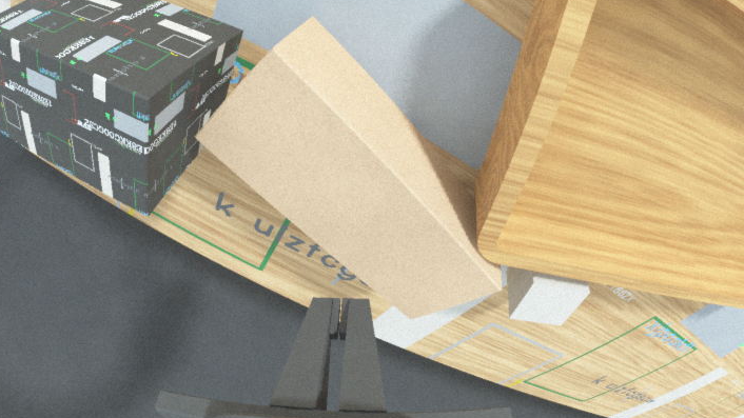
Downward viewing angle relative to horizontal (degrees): 47 deg
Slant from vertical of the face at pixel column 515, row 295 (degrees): 0 deg
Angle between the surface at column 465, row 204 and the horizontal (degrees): 90 deg
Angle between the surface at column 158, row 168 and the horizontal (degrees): 90 deg
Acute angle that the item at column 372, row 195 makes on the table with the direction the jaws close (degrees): 48 deg
